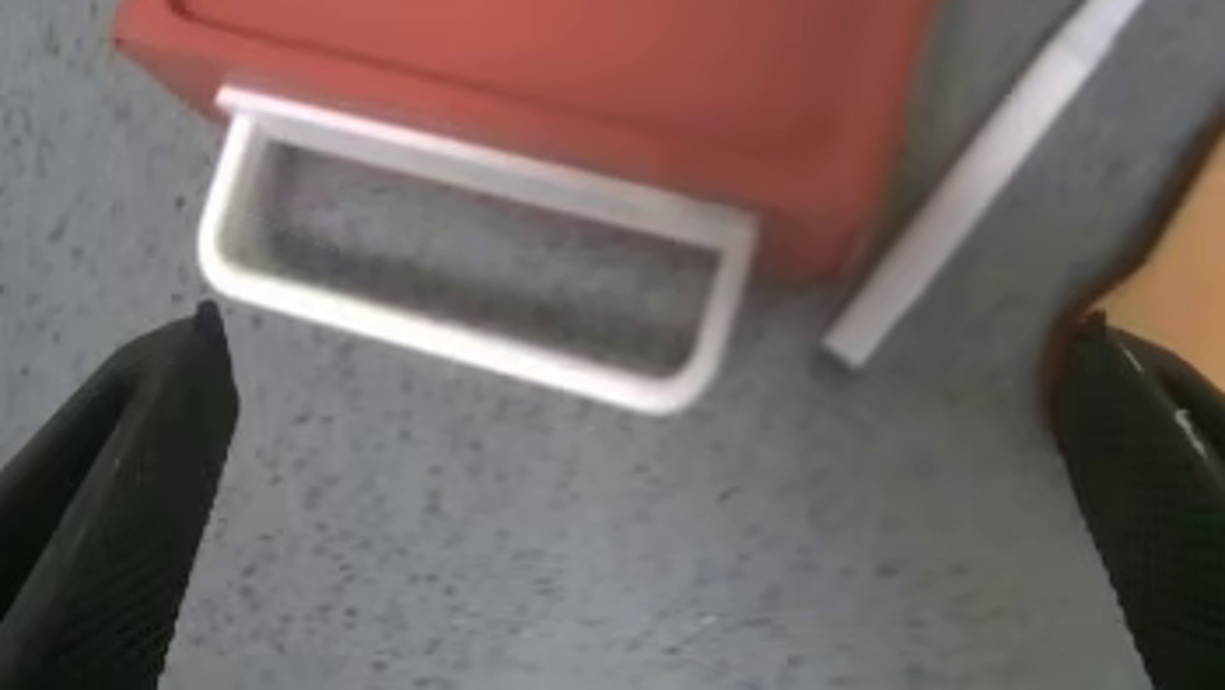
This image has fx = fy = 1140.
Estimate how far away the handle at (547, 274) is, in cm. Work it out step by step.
Real size ≈ 14.9 cm
Edge pixels: (213, 188), (734, 323)
Apparent size = √((734 − 213)² + (323 − 188)²) = 538 px
Distance = focal length × real size / apparent size = 1140 × 14.9 / 538 = 31.6 cm
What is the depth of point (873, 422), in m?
0.329
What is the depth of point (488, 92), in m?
0.275
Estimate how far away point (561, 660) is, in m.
0.333
